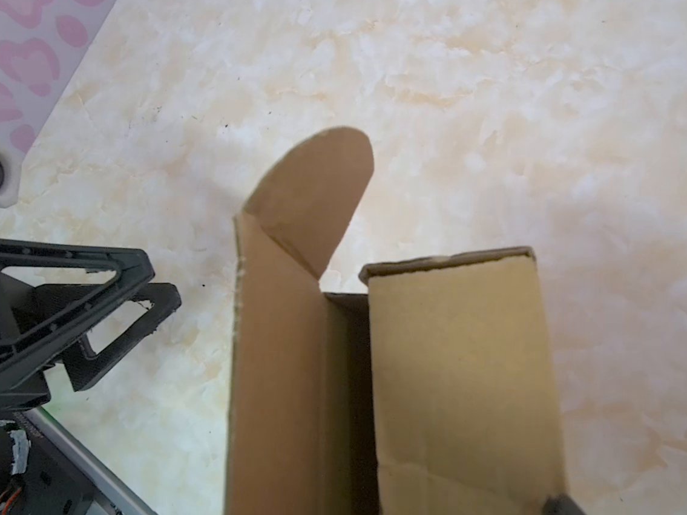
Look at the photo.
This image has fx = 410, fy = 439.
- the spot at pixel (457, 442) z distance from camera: 8.4 centimeters
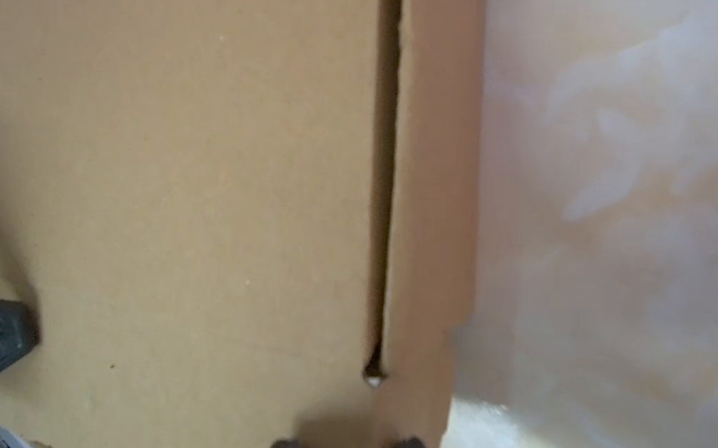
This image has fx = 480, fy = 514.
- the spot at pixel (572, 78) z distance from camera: 11.9 centimeters
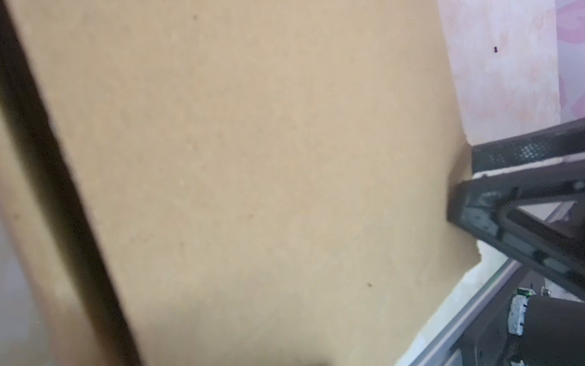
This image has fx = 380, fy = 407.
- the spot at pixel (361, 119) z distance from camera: 11.3 centimeters
